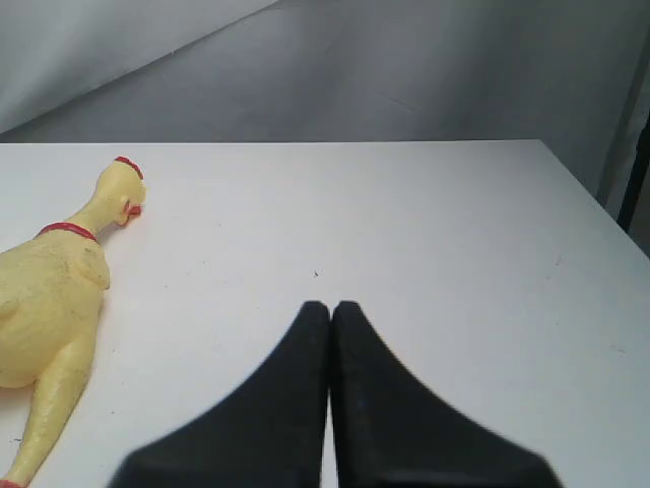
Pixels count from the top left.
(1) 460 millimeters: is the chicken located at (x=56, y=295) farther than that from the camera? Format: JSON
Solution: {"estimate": false}
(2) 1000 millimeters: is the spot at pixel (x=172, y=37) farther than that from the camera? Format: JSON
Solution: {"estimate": false}
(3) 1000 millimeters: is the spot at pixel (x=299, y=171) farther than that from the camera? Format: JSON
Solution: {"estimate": false}
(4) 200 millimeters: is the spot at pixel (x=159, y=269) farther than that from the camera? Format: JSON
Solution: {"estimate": true}
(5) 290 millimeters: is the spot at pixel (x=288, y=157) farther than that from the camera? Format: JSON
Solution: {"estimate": true}
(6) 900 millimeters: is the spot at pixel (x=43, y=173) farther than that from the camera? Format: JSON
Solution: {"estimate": false}
